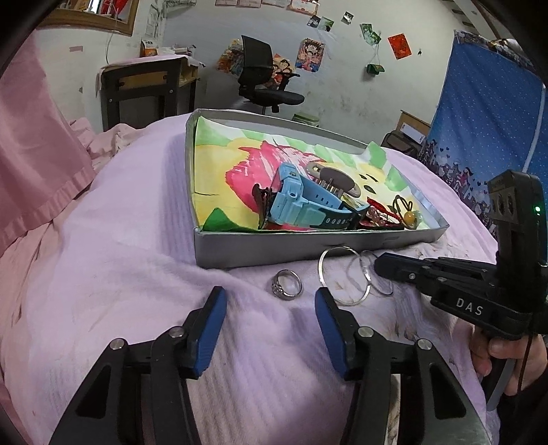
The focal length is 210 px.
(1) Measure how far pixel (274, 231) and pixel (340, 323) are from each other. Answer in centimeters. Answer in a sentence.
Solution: The vector from pixel (274, 231) to pixel (340, 323) has a length of 6.2 cm.
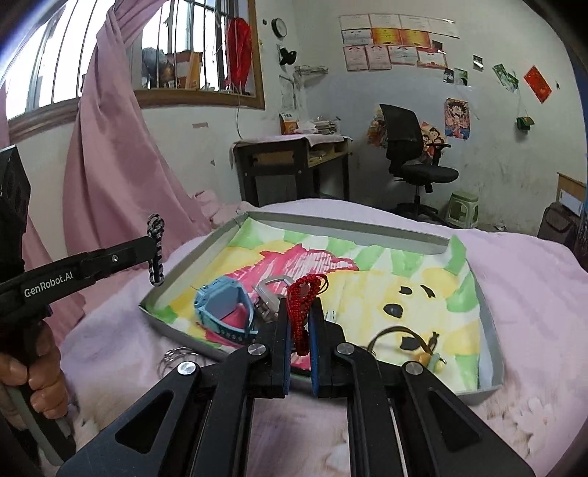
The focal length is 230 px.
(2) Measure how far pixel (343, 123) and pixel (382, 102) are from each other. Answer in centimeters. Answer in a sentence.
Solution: The vector from pixel (343, 123) to pixel (382, 102) has a length of 42.2 cm.
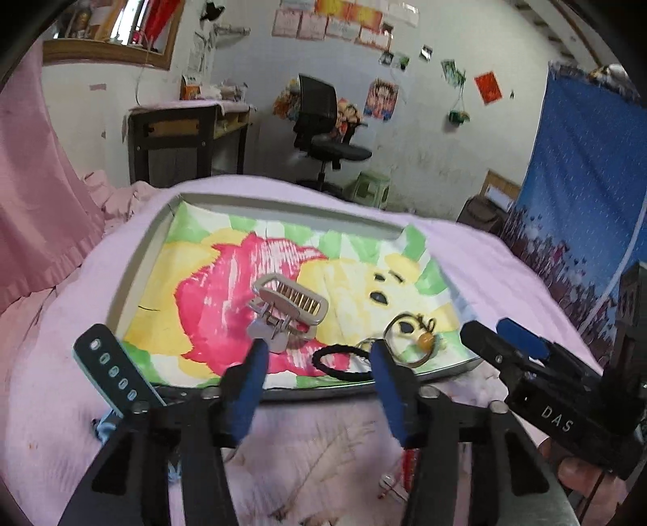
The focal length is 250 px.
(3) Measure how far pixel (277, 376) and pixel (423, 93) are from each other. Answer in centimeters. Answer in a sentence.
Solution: The vector from pixel (277, 376) to pixel (423, 93) has a length of 240.6 cm.
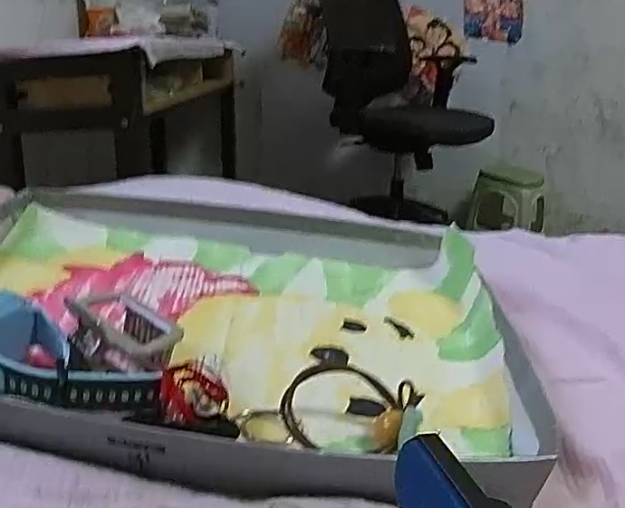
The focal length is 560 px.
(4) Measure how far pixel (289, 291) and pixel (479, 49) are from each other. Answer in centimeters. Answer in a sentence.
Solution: The vector from pixel (289, 291) to pixel (479, 49) has a length of 197.4 cm.
